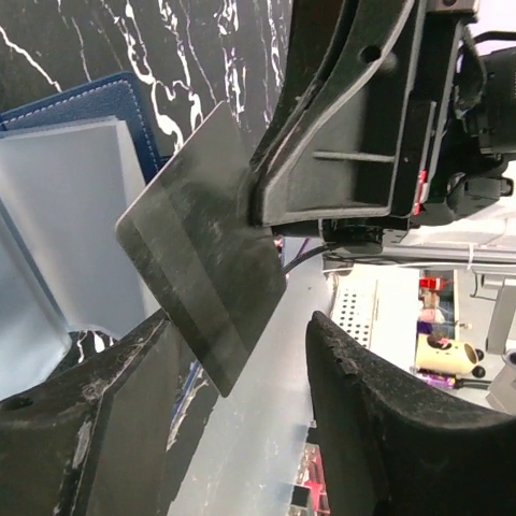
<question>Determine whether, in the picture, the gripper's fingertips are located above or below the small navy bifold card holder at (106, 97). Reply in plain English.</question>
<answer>In the picture, the gripper's fingertips are below the small navy bifold card holder at (106, 97).</answer>
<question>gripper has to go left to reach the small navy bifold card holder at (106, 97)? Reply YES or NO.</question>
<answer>YES</answer>
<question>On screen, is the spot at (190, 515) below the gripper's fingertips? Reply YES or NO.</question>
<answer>YES.</answer>
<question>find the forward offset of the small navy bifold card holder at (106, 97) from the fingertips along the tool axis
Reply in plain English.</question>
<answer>The forward offset of the small navy bifold card holder at (106, 97) from the gripper's fingertips along the tool axis is 8.9 centimeters.</answer>
